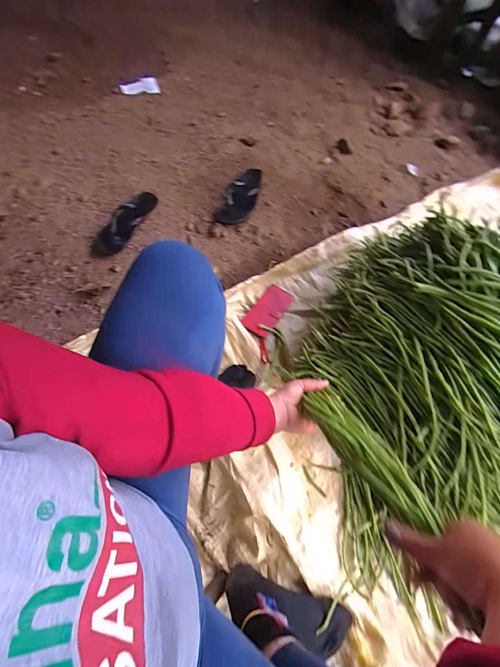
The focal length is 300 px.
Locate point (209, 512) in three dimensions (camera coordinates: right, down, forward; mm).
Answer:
(-85, 376, 623)

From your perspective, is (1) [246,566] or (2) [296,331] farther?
(2) [296,331]

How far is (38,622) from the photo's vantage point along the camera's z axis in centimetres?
17.2

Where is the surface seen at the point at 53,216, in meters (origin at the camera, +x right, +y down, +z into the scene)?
(-0.656, -0.392, 0.990)

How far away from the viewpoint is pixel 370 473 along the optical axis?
37.4cm

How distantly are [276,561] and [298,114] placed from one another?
1502 millimetres

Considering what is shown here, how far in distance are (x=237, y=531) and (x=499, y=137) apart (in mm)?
1582

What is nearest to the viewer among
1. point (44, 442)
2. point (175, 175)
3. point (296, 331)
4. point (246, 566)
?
point (44, 442)

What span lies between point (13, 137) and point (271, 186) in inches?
42.00

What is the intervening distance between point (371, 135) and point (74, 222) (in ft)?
3.85

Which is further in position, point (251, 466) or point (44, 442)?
point (251, 466)

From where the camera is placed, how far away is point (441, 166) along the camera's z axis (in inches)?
44.39

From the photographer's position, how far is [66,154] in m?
1.08

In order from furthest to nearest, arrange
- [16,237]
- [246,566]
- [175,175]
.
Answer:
[175,175] → [16,237] → [246,566]

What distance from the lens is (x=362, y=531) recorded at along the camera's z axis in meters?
0.59

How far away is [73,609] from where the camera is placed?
7.38 inches

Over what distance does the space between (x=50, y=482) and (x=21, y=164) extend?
1386 mm

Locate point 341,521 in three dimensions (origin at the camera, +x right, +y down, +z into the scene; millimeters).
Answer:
(190, 390, 613)

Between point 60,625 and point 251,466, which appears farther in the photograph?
point 251,466

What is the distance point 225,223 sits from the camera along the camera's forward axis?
946mm

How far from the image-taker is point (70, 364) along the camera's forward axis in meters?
0.25

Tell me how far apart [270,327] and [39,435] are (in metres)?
0.64

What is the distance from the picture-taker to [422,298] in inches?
22.66
